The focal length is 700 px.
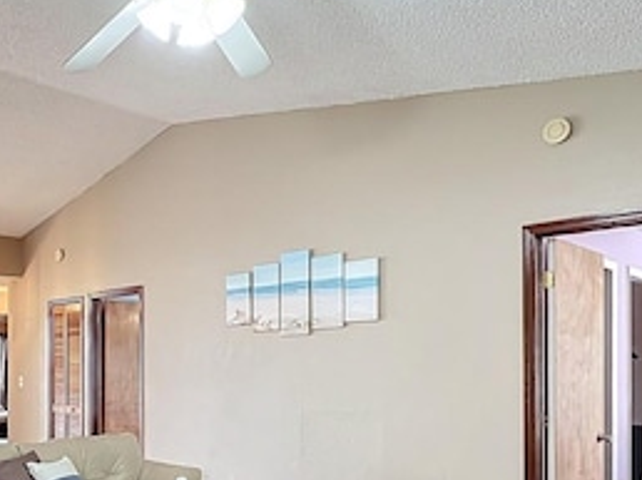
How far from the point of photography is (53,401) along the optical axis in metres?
6.35

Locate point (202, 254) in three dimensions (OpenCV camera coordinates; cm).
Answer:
(-92, 13, 524)

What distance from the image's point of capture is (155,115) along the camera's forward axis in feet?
16.4

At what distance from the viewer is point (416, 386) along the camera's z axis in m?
4.07

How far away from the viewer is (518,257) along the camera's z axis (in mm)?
3876

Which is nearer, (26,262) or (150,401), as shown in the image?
(150,401)

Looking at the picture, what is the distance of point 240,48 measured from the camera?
8.67ft

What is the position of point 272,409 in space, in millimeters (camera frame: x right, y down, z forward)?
(-346, 1164, 4668)

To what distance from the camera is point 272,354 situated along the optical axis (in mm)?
4722

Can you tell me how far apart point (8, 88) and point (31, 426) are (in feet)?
12.1

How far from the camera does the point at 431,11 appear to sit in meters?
3.06

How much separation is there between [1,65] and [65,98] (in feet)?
3.30

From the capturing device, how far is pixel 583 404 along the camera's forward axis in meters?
4.19

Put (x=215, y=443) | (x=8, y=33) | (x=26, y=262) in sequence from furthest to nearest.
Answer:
(x=26, y=262)
(x=215, y=443)
(x=8, y=33)

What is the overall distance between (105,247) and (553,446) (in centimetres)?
393

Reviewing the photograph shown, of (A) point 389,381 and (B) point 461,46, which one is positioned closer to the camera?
(B) point 461,46

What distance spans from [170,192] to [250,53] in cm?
305

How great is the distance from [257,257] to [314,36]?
1.86 meters

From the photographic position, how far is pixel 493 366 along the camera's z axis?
3.85 m

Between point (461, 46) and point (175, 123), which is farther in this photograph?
point (175, 123)

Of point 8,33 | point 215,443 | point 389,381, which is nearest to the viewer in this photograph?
point 8,33

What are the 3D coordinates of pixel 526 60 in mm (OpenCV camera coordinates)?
(855, -753, 3573)

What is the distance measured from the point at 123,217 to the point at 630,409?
4342mm
